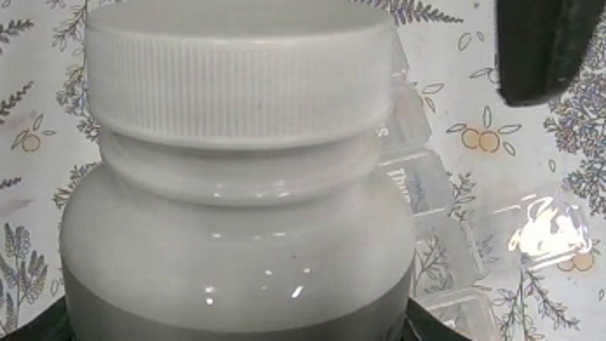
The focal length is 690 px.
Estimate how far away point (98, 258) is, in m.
0.085
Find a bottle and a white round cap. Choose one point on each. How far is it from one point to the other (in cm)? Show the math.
Bottle: at (237, 239), depth ≈ 7.9 cm
White round cap: at (192, 70), depth ≈ 7.1 cm
Difference in the image plane ≈ 1.9 cm
Depth difference = 7.9 - 7.1 = 0.8 cm
Straight-line distance = √(difference in the image plane² + depth difference²) = √(1.9² + 0.8²) = 2.1 cm
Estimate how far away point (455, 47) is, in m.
0.304
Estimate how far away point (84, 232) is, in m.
0.088
